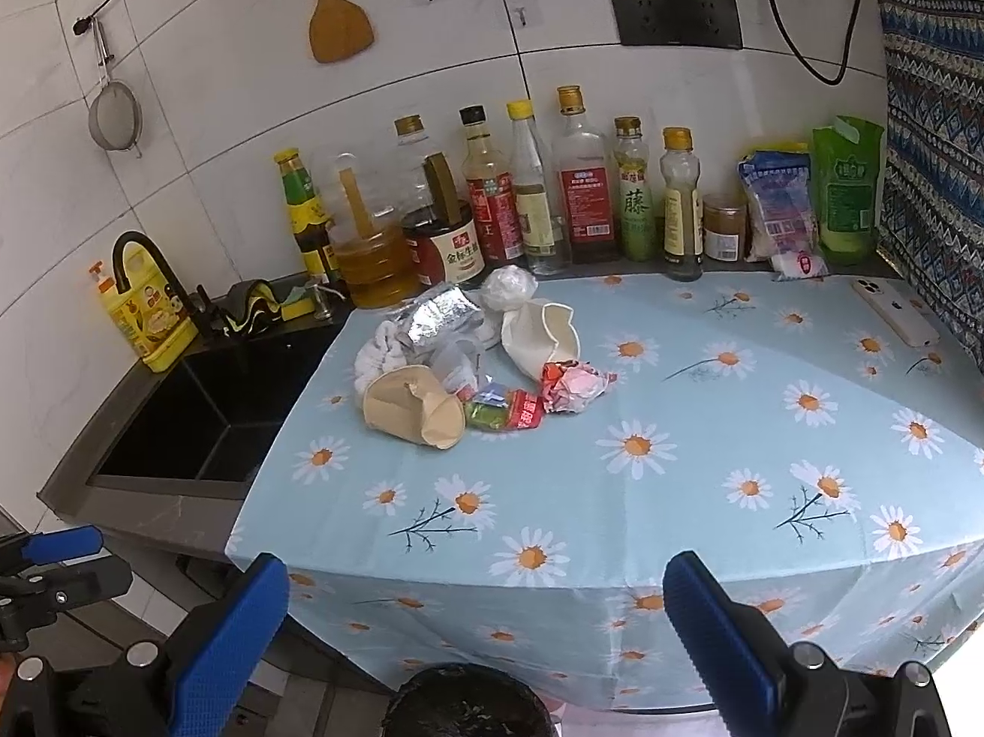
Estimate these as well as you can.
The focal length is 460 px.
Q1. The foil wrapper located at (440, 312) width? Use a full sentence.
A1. Edge to edge, the foil wrapper located at (440, 312) spans 5.0 cm.

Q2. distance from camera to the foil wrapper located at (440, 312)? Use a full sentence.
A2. From the viewpoint of this photo, the foil wrapper located at (440, 312) is 43.6 cm away.

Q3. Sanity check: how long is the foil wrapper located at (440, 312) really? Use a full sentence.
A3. Physically, the foil wrapper located at (440, 312) is about 7.5 cm in length.

